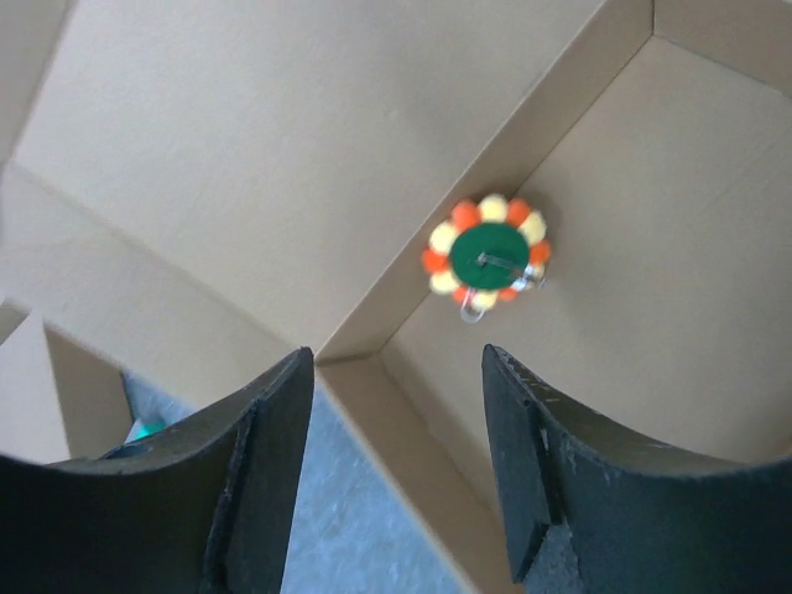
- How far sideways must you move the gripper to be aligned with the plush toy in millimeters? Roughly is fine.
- Close to 46 mm right.
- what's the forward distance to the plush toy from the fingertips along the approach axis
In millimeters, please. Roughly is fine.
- 97 mm or so.
